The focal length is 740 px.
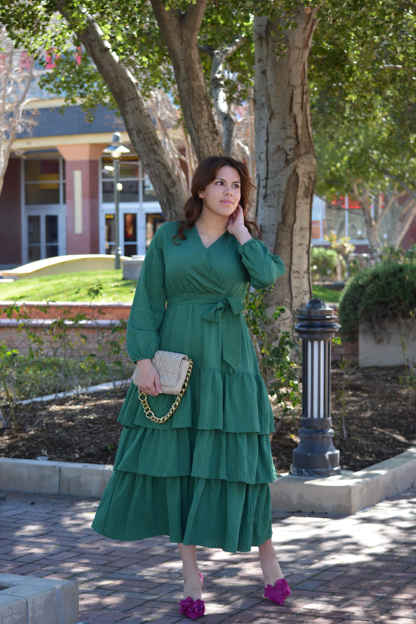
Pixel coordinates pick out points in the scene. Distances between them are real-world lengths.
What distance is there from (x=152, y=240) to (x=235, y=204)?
42 cm

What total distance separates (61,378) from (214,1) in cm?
374

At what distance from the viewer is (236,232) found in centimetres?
337

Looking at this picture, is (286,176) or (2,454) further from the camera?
(286,176)

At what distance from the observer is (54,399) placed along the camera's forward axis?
7.25 meters

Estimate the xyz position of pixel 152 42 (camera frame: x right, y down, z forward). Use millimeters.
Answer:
(-681, -3318, 9086)

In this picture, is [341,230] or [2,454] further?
[341,230]

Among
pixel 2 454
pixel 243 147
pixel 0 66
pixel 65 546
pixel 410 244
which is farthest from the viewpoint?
pixel 410 244

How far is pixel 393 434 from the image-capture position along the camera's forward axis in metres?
6.17

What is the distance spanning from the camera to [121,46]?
28.8 ft

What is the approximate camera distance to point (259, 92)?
293 inches

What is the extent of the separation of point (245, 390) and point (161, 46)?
7013 millimetres

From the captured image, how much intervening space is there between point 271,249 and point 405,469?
2935 millimetres

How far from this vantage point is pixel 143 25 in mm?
9719

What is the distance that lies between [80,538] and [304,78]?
504 cm

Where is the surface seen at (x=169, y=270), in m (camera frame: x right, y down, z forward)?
(-0.17, -0.19, 3.36)

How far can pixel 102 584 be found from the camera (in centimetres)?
364

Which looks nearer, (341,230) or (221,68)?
(221,68)

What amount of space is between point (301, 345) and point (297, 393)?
223 centimetres

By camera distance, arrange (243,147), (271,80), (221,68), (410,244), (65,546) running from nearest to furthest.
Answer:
(65,546) < (271,80) < (221,68) < (243,147) < (410,244)

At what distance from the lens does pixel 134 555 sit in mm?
4102

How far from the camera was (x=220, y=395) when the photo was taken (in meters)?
3.23

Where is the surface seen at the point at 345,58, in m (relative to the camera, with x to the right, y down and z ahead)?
(1.82, -3.36, 9.77)
